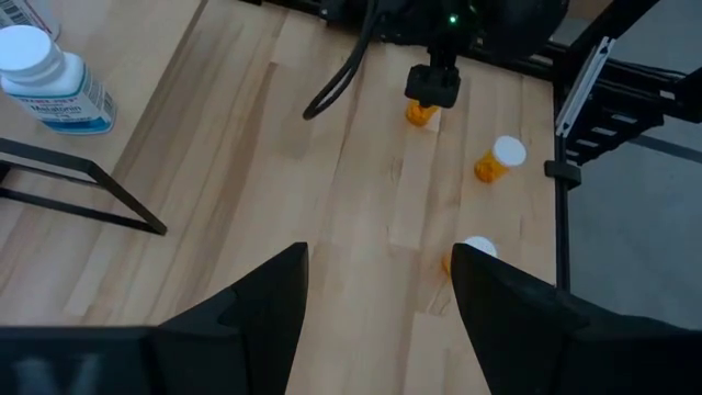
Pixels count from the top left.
Distance from the claw tips to the white bottle at pixel (49,82) is estimated at 287 mm.
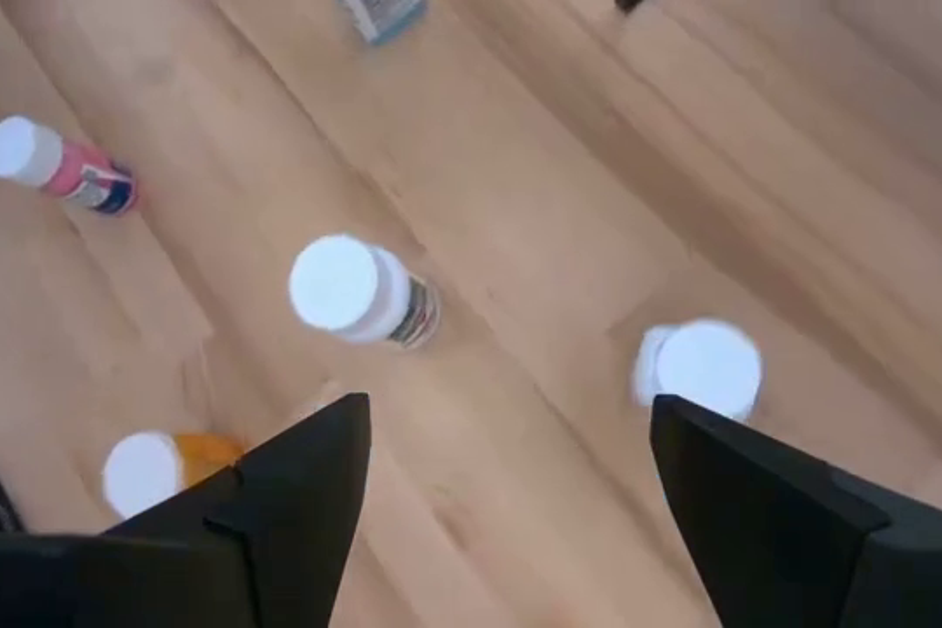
Distance from the claw tips to the white-capped bottle at pixel (360,297) is estimated at 153 mm.
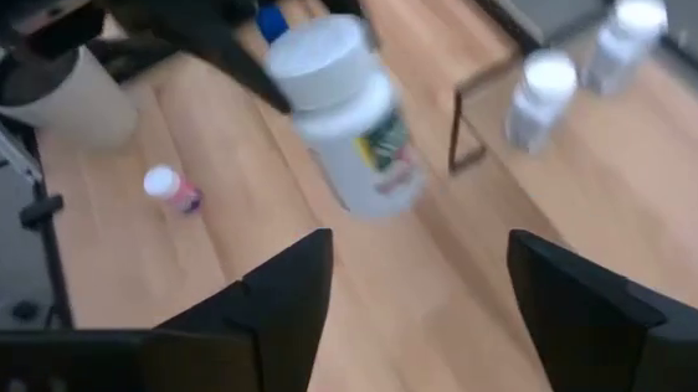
Distance from the claw tips to the white bottle at pixel (324,67) is estimated at 77 mm.
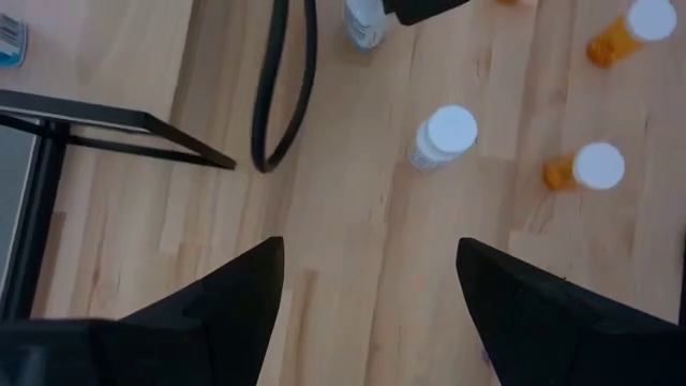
Distance from the claw tips to the white bottle at pixel (448,132) is estimated at 226 mm.
